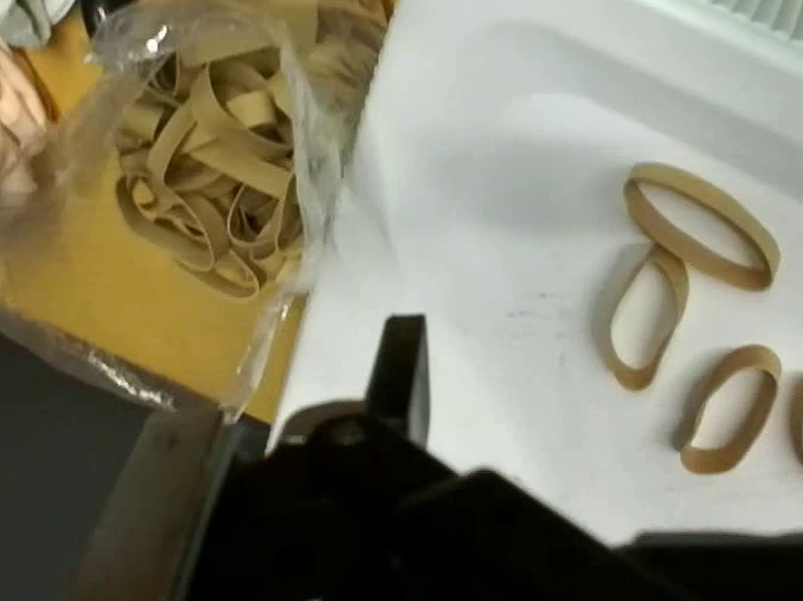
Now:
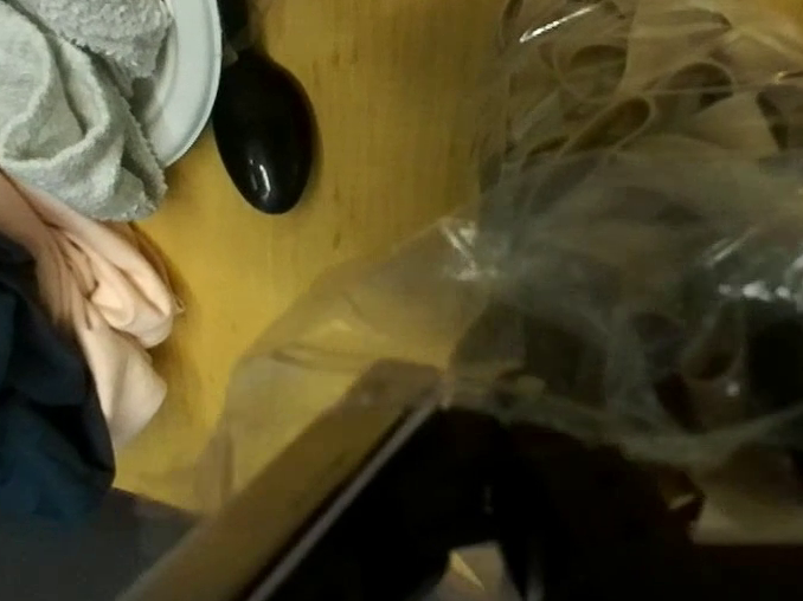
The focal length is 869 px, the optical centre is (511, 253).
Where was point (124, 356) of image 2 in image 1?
[7, 146]
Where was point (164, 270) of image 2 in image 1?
[49, 107]
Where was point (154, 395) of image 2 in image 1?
[24, 188]
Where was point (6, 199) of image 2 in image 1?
out of view
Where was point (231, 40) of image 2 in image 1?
out of view
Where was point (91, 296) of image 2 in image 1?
out of view
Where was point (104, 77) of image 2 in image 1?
out of view
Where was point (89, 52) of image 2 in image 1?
out of view
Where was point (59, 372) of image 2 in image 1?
out of view
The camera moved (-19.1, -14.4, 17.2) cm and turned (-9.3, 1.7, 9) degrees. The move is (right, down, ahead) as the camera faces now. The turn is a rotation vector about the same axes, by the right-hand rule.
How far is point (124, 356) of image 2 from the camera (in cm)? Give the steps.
In image 1: (7, 146)
Lens distortion: small
Without the rotation = (7, 146) rotated by (9.3, -1.7, -9) degrees = (-65, 83)
Shift in y = 83 − 356 = -273 px
Pixels from centre = 83 − 253 = -170 px
Depth = (focal length × move down − pixels from centre × move ahead) / shift = (869 × (-14.4) − (-170) × 17.2) / (-273) = (-12513.6 − (-2924)) / (-273) = -9589.6 / (-273) = 35.1 cm
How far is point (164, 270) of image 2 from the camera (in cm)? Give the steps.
In image 1: (49, 107)
Lens distortion: small
Without the rotation = (49, 107) rotated by (9.3, -1.7, -9) degrees = (-31, 35)
Shift in y = 35 − 270 = -235 px
Pixels from centre = 35 − 253 = -218 px
Depth = (focal length × move down − pixels from centre × move ahead) / shift = (869 × (-14.4) − (-218) × 17.2) / (-235) = (-12513.6 − (-3749.6)) / (-235) = -8764 / (-235) = 37.3 cm
